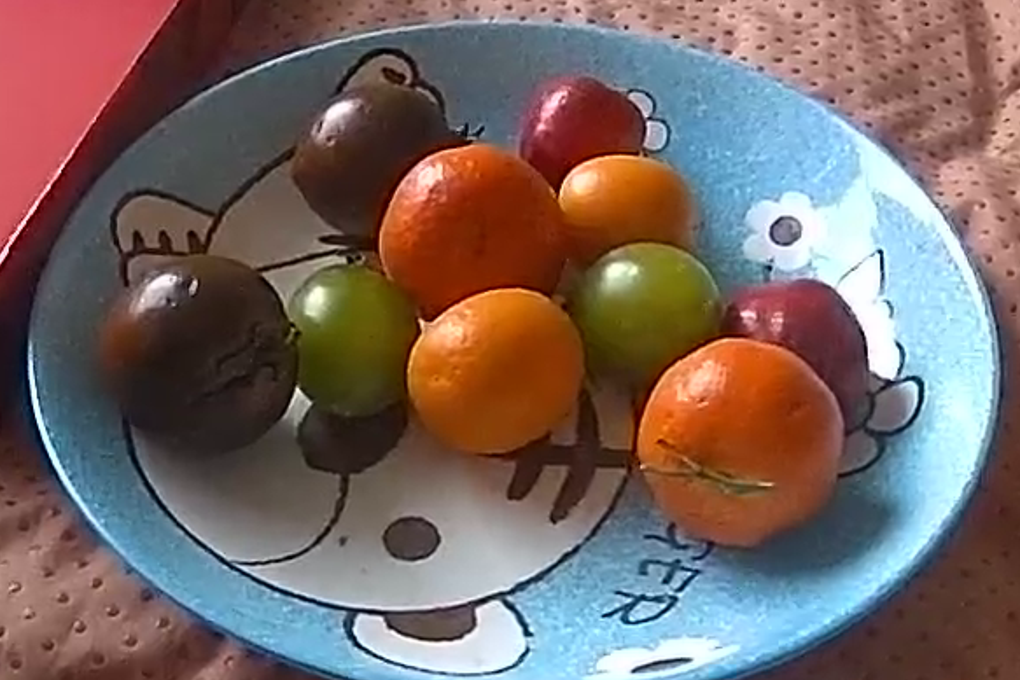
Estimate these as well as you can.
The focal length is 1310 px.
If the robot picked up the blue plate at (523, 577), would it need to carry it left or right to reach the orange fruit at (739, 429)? Right.
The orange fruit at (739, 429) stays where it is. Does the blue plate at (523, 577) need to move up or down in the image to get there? Up.
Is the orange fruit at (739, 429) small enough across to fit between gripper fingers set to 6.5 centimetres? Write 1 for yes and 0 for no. 1
